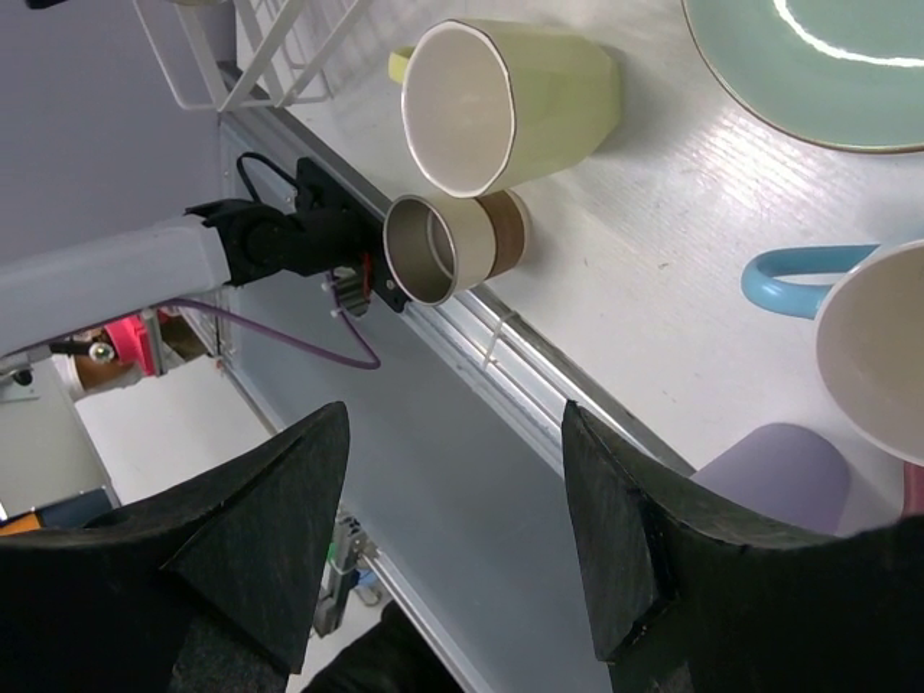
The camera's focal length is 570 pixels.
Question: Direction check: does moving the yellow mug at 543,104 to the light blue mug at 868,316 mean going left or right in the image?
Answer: Right.

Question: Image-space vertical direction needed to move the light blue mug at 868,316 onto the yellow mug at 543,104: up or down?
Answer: Up.

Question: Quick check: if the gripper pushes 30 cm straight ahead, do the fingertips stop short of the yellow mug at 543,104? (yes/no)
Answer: No.

